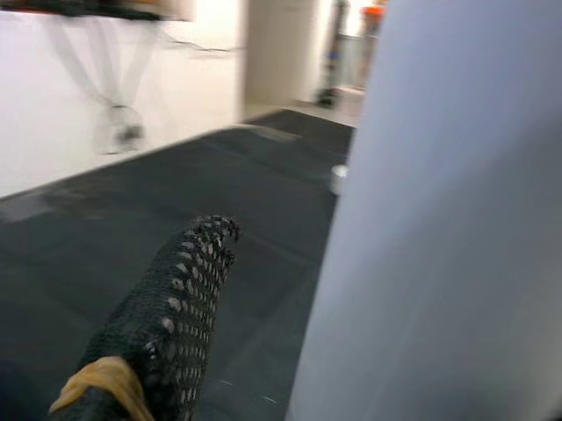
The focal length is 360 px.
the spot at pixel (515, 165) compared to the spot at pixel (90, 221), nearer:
The spot at pixel (515, 165).
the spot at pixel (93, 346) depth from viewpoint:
6 centimeters.
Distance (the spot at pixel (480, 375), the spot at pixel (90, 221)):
44 centimeters.
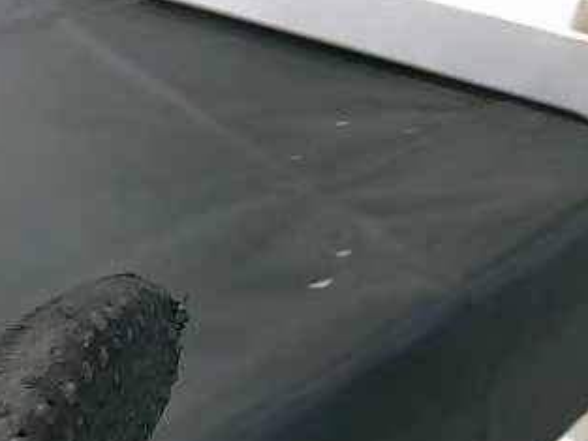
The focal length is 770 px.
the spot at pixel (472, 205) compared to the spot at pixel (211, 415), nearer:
The spot at pixel (211, 415).
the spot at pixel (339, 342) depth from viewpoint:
20 centimeters.
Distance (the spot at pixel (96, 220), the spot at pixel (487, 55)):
18 centimeters.
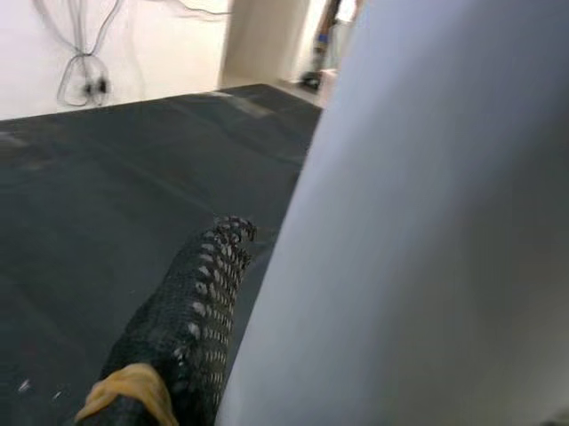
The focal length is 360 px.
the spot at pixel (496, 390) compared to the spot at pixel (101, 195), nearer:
The spot at pixel (496, 390).
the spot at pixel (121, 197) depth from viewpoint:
38 centimeters.
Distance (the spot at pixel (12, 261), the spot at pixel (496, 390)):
33 centimeters.
